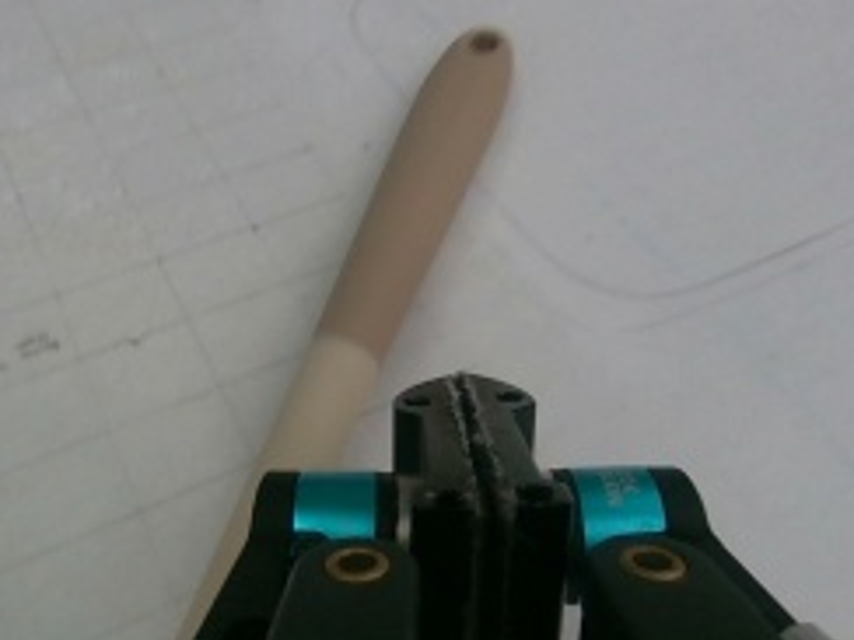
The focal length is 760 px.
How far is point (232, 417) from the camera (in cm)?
15.3
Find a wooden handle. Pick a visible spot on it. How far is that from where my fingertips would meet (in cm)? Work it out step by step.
Where the fingertips would meet: pixel (437, 459), depth ~ 11.2 cm
Wooden handle: pixel (442, 141), depth ~ 18.6 cm
Forward = object depth - fingertip depth = 18.6 - 11.2 = 7.4 cm
Right of the fingertips ~ 0.7 cm
Down from the fingertips ~ -7.4 cm
Distance = sqrt(forward**2 + right**2 + down**2) = sqrt(7.4**2 + 0.7**2 + (-7.4)**2) = 10.5 cm
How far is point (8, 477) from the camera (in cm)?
14.5
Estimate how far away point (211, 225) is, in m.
0.181
